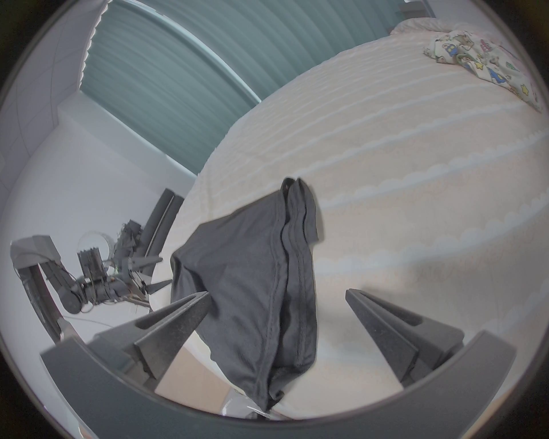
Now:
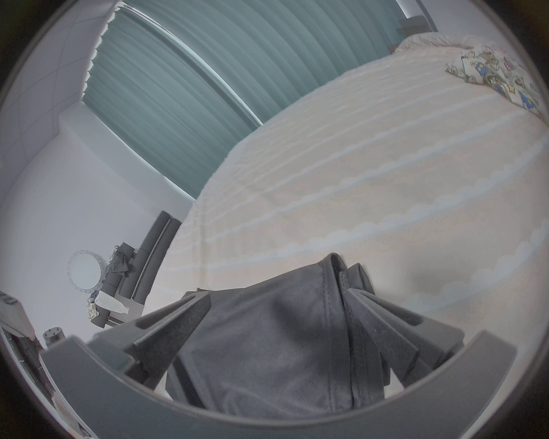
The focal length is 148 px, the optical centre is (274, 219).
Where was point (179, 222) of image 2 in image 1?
[182, 198]
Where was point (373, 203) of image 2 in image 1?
[321, 150]
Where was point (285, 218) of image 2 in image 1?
[269, 167]
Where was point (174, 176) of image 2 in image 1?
[177, 154]
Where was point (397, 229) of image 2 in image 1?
[331, 161]
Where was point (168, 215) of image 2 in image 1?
[172, 192]
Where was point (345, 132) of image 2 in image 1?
[319, 108]
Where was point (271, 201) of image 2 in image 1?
[261, 160]
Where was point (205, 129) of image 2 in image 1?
[206, 107]
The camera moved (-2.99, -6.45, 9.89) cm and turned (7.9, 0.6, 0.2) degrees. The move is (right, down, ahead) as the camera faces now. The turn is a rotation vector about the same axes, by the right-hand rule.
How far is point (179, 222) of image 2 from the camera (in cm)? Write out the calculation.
Same point in image 1: (182, 198)
Lens distortion: too large to triangulate
Estimated depth ≈ 189.1 cm
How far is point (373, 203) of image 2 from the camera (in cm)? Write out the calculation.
Same point in image 1: (321, 150)
Lens distortion: too large to triangulate
Estimated depth ≈ 13.9 cm
